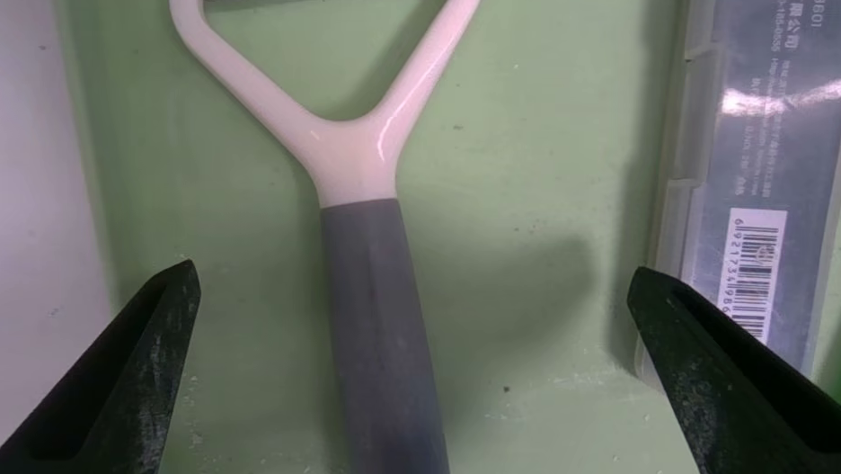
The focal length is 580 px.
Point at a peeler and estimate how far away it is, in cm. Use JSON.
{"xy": [346, 151], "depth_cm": 12.5}
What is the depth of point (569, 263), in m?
0.14
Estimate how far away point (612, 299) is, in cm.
14.2
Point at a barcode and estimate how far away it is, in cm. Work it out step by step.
Pixel: (753, 245)
Endpoints: (722, 269), (777, 277)
Apparent span = √((777 − 722)² + (277 − 269)²) = 56 px
Actual span ≈ 1.3 cm
Distance from the camera = focal length × actual span ÷ apparent span = 580 × 1.3 ÷ 56 = 13.5 cm
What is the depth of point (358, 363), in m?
0.12
